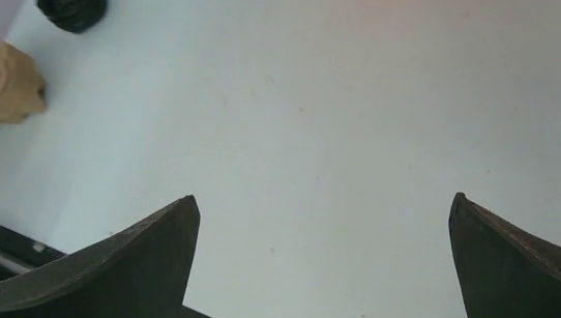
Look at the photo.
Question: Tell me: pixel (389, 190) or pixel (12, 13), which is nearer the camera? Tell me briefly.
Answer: Of pixel (389, 190) and pixel (12, 13), the shallower in depth is pixel (389, 190).

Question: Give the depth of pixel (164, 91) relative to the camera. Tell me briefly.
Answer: The distance from the camera to pixel (164, 91) is 61.7 centimeters.

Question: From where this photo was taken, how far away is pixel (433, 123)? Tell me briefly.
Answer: The distance from the camera to pixel (433, 123) is 45.2 centimeters.

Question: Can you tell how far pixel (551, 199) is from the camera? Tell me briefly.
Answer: The distance from the camera to pixel (551, 199) is 38.5 centimeters.

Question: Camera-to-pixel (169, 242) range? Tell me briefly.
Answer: From the lens, pixel (169, 242) is about 12.5 centimeters away.

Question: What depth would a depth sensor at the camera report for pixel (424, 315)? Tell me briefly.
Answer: The distance from the camera to pixel (424, 315) is 40.1 centimeters.

